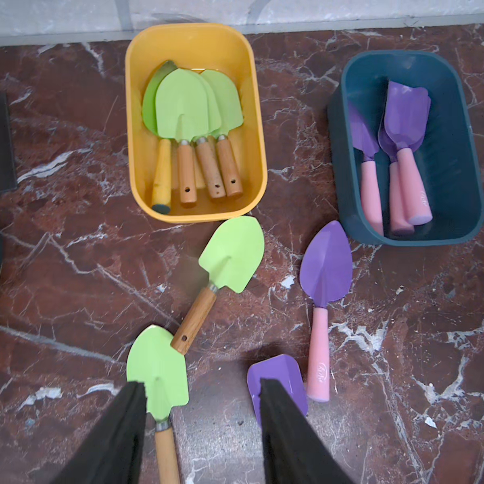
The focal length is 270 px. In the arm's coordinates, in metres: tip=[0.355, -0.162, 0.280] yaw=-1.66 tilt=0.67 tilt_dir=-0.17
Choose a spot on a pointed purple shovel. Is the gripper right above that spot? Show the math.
Pointed purple shovel: at (328, 263)
Going straight down, the gripper lands at: (189, 325)
Offset right in the picture ≈ 0.192 m
Offset up in the picture ≈ 0.074 m
Picture right, in the arm's axes = (cos(yaw), sin(yaw)) = (cos(-1.66), sin(-1.66)) = (-0.089, -0.996)
Picture up, in the arm's axes = (-sin(yaw), cos(yaw)) = (0.996, -0.089)
Move = offset right × picture right + offset up × picture up = 0.192 × (-0.089, -0.996) + 0.074 × (0.996, -0.089) = (0.057, -0.198) m
Target = tip + move = (0.355, -0.162) + (0.057, -0.198) = (0.412, -0.360) m
Length of the move = √(0.057² + (-0.198)²) = 0.206 m
Lined up (within 0.02 m)? 0.206 ≥ 0.02, so no
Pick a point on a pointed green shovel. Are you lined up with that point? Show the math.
Pointed green shovel: at (231, 257)
Going straight down, the gripper lands at: (189, 325)
Offset right in the picture ≈ 0.058 m
Offset up in the picture ≈ 0.081 m
Picture right, in the arm's axes = (cos(yaw), sin(yaw)) = (cos(-1.66), sin(-1.66)) = (-0.089, -0.996)
Picture up, in the arm's axes = (-sin(yaw), cos(yaw)) = (0.996, -0.089)
Move = offset right × picture right + offset up × picture up = 0.058 × (-0.089, -0.996) + 0.081 × (0.996, -0.089) = (0.076, -0.065) m
Target = tip + move = (0.355, -0.162) + (0.076, -0.065) = (0.431, -0.227) m
Length of the move = √(0.076² + (-0.065)²) = 0.100 m
Lined up (within 0.02 m)? 0.100 ≥ 0.02, so no
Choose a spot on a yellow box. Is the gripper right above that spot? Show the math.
Yellow box: at (201, 46)
Going straight down, the gripper lands at: (189, 325)
Offset right in the picture ≈ 0.014 m
Offset up in the picture ≈ 0.355 m
Picture right, in the arm's axes = (cos(yaw), sin(yaw)) = (cos(-1.66), sin(-1.66)) = (-0.089, -0.996)
Picture up, in the arm's axes = (-sin(yaw), cos(yaw)) = (0.996, -0.089)
Move = offset right × picture right + offset up × picture up = 0.014 × (-0.089, -0.996) + 0.355 × (0.996, -0.089) = (0.352, -0.046) m
Target = tip + move = (0.355, -0.162) + (0.352, -0.046) = (0.707, -0.208) m
Length of the move = √(0.352² + (-0.046)²) = 0.355 m
Lined up (within 0.02 m)? 0.355 ≥ 0.02, so no
